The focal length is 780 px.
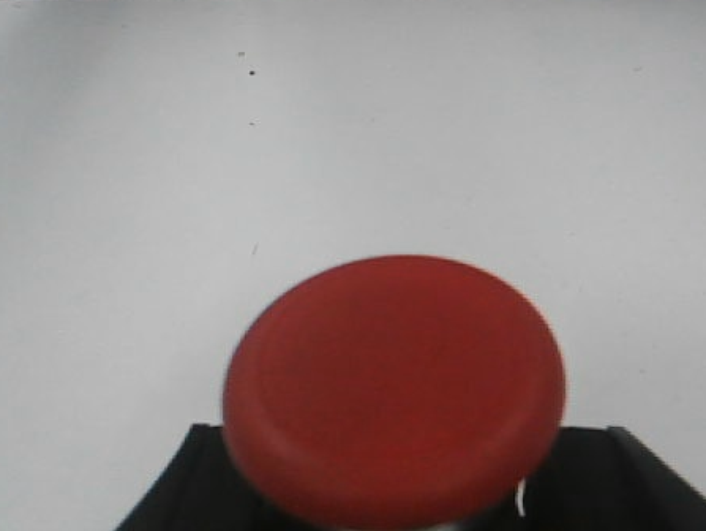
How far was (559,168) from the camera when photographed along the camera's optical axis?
0.695 feet

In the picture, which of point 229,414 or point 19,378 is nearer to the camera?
point 229,414

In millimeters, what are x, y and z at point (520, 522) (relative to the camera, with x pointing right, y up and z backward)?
(20, -31, -93)

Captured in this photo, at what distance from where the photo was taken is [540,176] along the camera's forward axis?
211mm

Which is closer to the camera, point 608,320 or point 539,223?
point 608,320

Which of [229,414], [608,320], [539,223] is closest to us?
[229,414]

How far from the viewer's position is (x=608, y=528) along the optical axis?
98mm

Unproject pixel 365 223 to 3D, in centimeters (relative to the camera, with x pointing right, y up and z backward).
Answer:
(0.3, 1.1, -20.7)

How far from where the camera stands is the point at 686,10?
0.872ft

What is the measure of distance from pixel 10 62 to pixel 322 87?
0.421 feet

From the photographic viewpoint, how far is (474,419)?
0.267 ft

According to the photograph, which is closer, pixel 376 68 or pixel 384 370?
pixel 384 370

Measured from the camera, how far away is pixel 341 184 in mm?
222

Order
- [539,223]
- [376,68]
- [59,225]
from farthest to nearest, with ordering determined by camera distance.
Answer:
[376,68] > [59,225] > [539,223]

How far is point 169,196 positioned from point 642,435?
146 millimetres

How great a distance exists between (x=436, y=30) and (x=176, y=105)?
0.10m

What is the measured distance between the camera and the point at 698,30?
25.5cm

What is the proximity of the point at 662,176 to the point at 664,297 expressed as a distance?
1.82 inches

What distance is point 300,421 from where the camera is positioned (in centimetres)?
8.3

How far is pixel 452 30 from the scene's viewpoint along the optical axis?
27.9 cm

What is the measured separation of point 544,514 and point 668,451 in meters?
0.06

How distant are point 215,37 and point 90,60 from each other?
0.05 m

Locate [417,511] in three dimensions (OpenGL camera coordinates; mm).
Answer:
(6, -24, -76)
